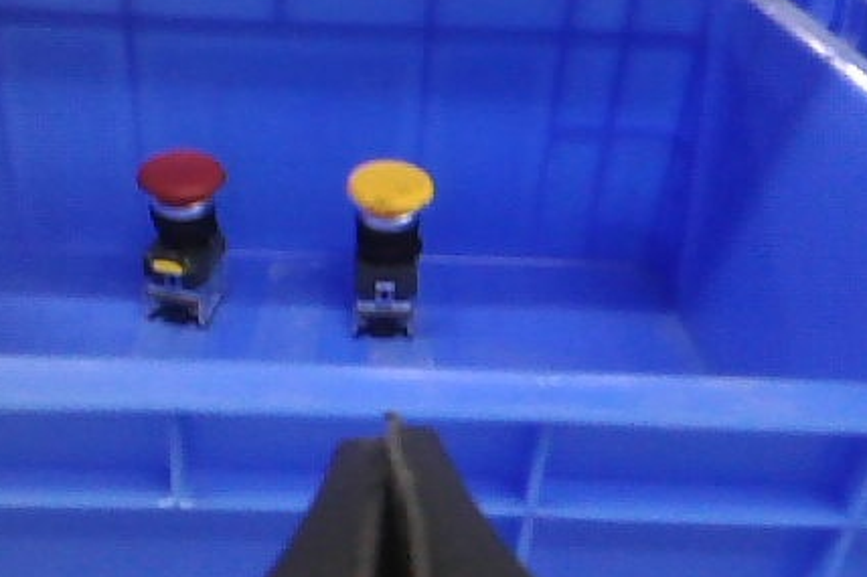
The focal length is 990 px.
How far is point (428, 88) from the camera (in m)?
0.459
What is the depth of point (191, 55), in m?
0.449
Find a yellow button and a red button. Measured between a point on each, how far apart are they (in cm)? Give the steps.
Yellow button: pixel (385, 187), depth ~ 42.4 cm
Red button: pixel (183, 177), depth ~ 42.5 cm
Offset in the image plane ~ 8.7 cm
Depth offset = 42.5 - 42.4 = 0.1 cm
Total distance = sqrt(offset in the image plane**2 + depth offset**2) = sqrt(8.7**2 + 0.1**2) = 8.7 cm
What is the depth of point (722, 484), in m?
0.183
